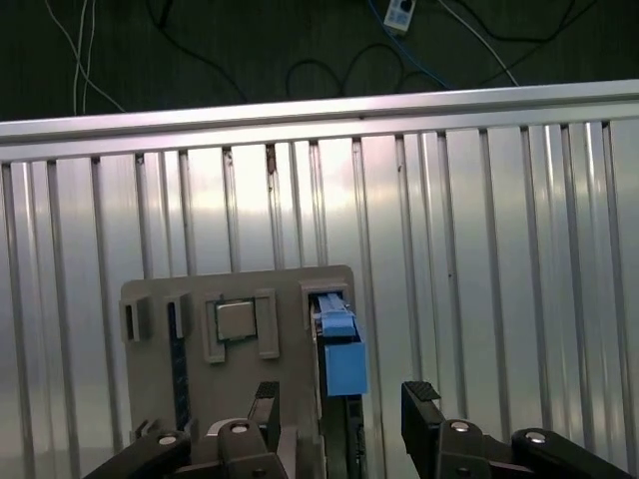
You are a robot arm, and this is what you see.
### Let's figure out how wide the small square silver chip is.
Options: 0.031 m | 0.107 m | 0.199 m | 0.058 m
0.031 m

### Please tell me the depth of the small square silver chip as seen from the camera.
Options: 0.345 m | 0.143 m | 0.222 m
0.345 m

